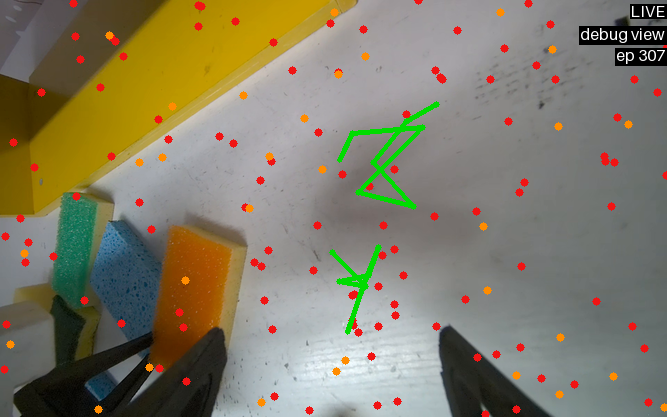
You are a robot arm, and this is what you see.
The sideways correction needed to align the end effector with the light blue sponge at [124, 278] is 20.7 cm to the left.
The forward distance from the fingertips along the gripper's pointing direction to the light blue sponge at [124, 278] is 12.0 cm.
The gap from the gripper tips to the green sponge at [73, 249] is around 34.3 cm.
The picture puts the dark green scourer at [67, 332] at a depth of 26.4 cm.
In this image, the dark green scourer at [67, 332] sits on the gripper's left.
